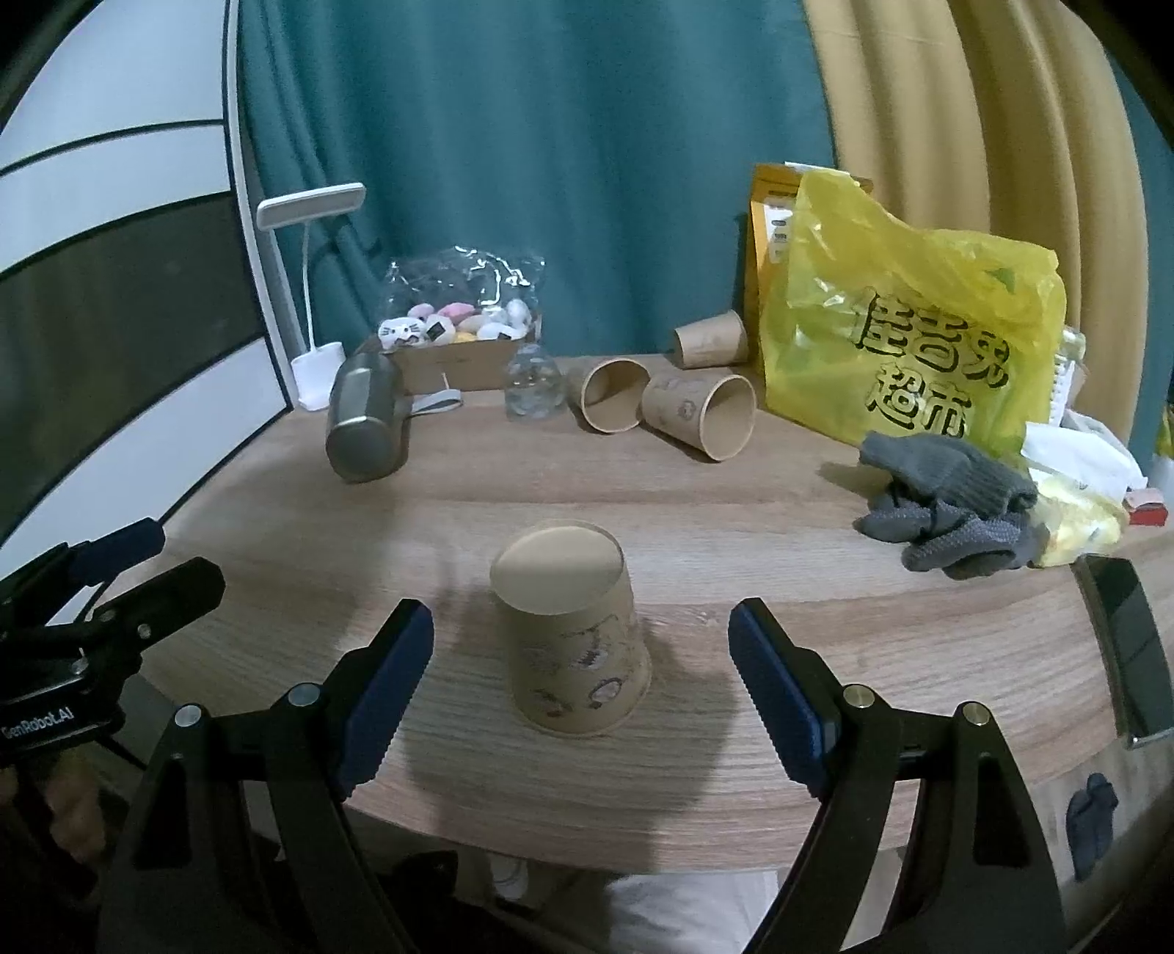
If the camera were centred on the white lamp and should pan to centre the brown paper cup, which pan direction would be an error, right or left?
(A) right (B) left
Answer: (B)
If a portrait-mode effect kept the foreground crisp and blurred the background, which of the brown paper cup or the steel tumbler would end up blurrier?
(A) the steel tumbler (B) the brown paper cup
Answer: (A)
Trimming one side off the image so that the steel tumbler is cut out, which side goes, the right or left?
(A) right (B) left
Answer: (B)
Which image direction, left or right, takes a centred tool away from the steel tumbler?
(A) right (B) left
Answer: (A)
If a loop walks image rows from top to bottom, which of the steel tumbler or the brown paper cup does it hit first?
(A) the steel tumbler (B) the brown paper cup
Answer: (A)
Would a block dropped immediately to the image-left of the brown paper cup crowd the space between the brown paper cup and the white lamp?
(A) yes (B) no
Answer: (A)
